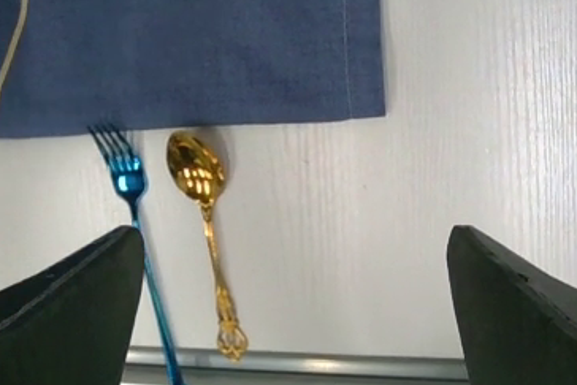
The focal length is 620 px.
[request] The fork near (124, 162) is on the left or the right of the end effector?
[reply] Left.
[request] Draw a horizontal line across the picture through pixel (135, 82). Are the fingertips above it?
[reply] No.
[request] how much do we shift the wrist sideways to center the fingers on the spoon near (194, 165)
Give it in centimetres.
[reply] Left: 6.4 cm.
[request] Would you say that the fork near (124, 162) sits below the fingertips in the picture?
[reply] No.
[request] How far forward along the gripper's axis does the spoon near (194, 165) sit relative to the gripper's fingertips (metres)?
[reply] 0.150 m.
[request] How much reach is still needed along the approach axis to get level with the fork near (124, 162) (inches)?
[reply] 6.6 in.
